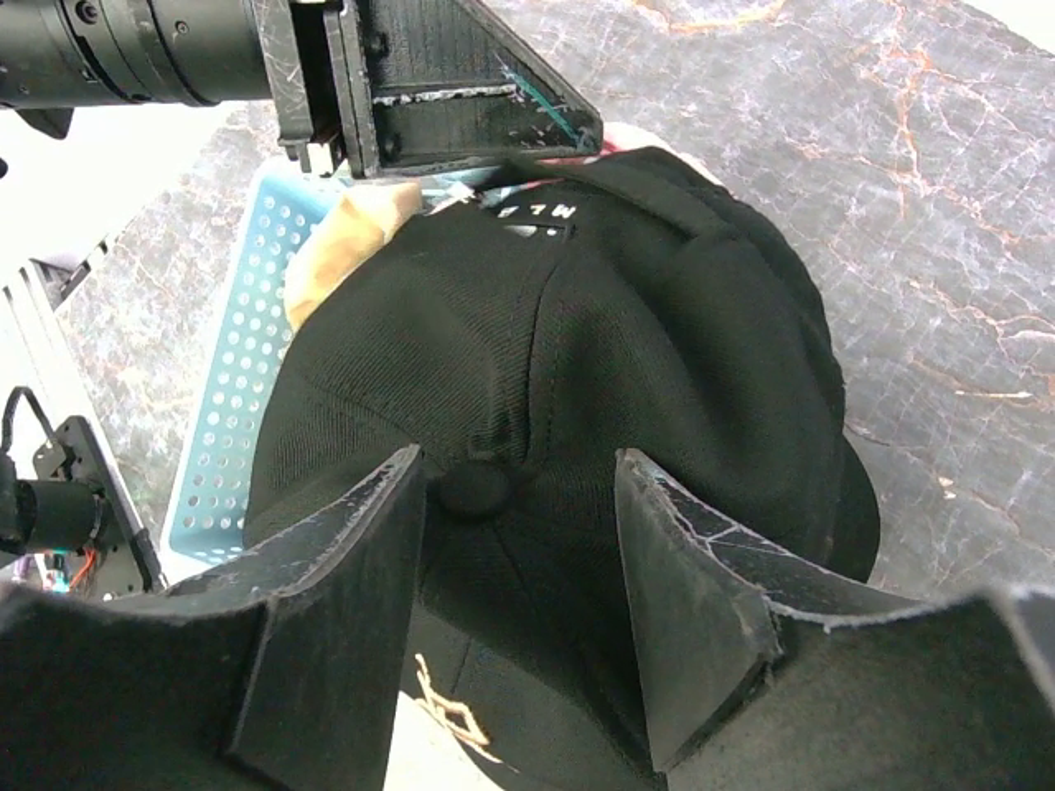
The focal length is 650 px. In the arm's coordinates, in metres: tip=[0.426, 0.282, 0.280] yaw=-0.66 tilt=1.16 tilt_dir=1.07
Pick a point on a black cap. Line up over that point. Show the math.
Black cap: pixel (656, 328)
Going straight down, the gripper lands at: (519, 470)
Error right in the image ≈ 0.032 m
Error up in the image ≈ 0.032 m
Image right, in the arm's axes = (cos(yaw), sin(yaw)) = (cos(-0.66), sin(-0.66)) = (0.790, -0.613)
Image up, in the arm's axes = (-sin(yaw), cos(yaw)) = (0.613, 0.790)
Move = error right * image right + error up * image up = 0.032 * (0.790, -0.613) + 0.032 * (0.613, 0.790) = (0.045, 0.006) m
Target = tip + move = (0.426, 0.282) + (0.045, 0.006) = (0.471, 0.288) m
Length of the move = sqrt(0.045^2 + 0.006^2) = 0.045 m
Lined up to begin with (within 0.02 m)? 0.045 >= 0.02, so no
